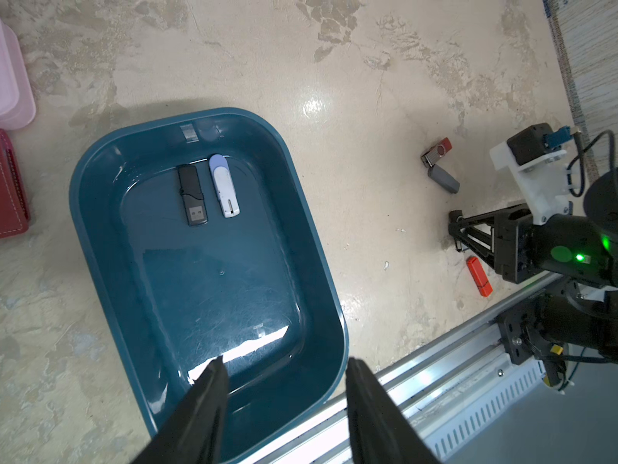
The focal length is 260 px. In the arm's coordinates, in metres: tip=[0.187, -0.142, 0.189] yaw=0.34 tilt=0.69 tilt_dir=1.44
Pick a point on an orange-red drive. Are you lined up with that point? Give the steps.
Orange-red drive: at (479, 276)
Spot straight below the gripper: (228, 304)
Offset right in the picture ≈ 0.355 m
Offset up in the picture ≈ 0.017 m
Picture right, in the arm's axes = (cos(yaw), sin(yaw)) = (cos(0.34), sin(0.34)) = (0.943, 0.333)
Picture up, in the arm's axes = (-sin(yaw), cos(yaw)) = (-0.333, 0.943)
Move = offset right · picture right + offset up · picture up = 0.355 · (0.943, 0.333) + 0.017 · (-0.333, 0.943) = (0.329, 0.134) m
New position = tip + move = (0.187, -0.142) + (0.329, 0.134) = (0.516, -0.008) m
Length of the move = √(0.329² + 0.134²) = 0.355 m
Lined up (within 0.02 m)? 0.355 ≥ 0.02, so no
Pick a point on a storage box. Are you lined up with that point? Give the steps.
Storage box: at (211, 288)
Spot straight below the gripper: (228, 304)
Offset right in the picture ≈ -0.017 m
Offset up in the picture ≈ 0.015 m
Picture right, in the arm's axes = (cos(yaw), sin(yaw)) = (cos(0.34), sin(0.34)) = (0.943, 0.333)
Picture up, in the arm's axes = (-sin(yaw), cos(yaw)) = (-0.333, 0.943)
Move = offset right · picture right + offset up · picture up = -0.017 · (0.943, 0.333) + 0.015 · (-0.333, 0.943) = (-0.021, 0.008) m
New position = tip + move = (0.187, -0.142) + (-0.021, 0.008) = (0.166, -0.134) m
Length of the move = √((-0.021)² + 0.008²) = 0.022 m
Lined up (within 0.02 m)? 0.022 ≥ 0.02, so no
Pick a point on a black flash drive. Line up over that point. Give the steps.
Black flash drive: at (193, 194)
Spot straight below the gripper: (228, 304)
Offset right in the picture ≈ -0.036 m
Offset up in the picture ≈ 0.098 m
Picture right, in the arm's axes = (cos(yaw), sin(yaw)) = (cos(0.34), sin(0.34)) = (0.943, 0.333)
Picture up, in the arm's axes = (-sin(yaw), cos(yaw)) = (-0.333, 0.943)
Move = offset right · picture right + offset up · picture up = -0.036 · (0.943, 0.333) + 0.098 · (-0.333, 0.943) = (-0.067, 0.080) m
New position = tip + move = (0.187, -0.142) + (-0.067, 0.080) = (0.120, -0.062) m
Length of the move = √((-0.067)² + 0.080²) = 0.104 m
Lined up before the move (within 0.02 m)? 0.104 ≥ 0.02, so no
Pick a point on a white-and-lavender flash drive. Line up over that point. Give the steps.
White-and-lavender flash drive: at (224, 187)
Spot straight below the gripper: (228, 304)
Offset right in the picture ≈ -0.008 m
Offset up in the picture ≈ 0.107 m
Picture right, in the arm's axes = (cos(yaw), sin(yaw)) = (cos(0.34), sin(0.34)) = (0.943, 0.333)
Picture up, in the arm's axes = (-sin(yaw), cos(yaw)) = (-0.333, 0.943)
Move = offset right · picture right + offset up · picture up = -0.008 · (0.943, 0.333) + 0.107 · (-0.333, 0.943) = (-0.043, 0.098) m
New position = tip + move = (0.187, -0.142) + (-0.043, 0.098) = (0.144, -0.044) m
Length of the move = √((-0.043)² + 0.098²) = 0.107 m
Lined up before the move (within 0.02 m)? 0.107 ≥ 0.02, so no
